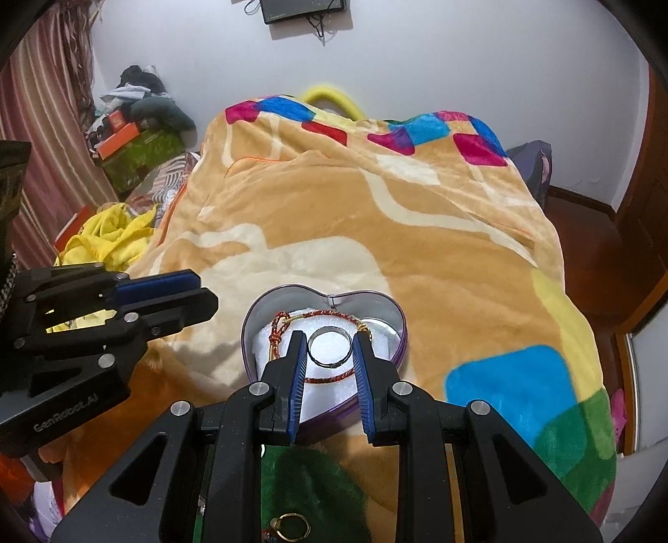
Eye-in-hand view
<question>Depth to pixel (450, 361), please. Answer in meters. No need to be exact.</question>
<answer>around 0.15 m</answer>
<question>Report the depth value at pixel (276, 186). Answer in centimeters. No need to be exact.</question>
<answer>around 27 cm</answer>
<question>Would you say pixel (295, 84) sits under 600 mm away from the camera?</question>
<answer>no</answer>
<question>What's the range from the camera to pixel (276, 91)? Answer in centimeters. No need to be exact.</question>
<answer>around 112 cm</answer>
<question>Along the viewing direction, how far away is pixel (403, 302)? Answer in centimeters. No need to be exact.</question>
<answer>around 18 cm</answer>
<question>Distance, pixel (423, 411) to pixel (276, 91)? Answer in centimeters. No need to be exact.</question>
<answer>around 152 cm</answer>
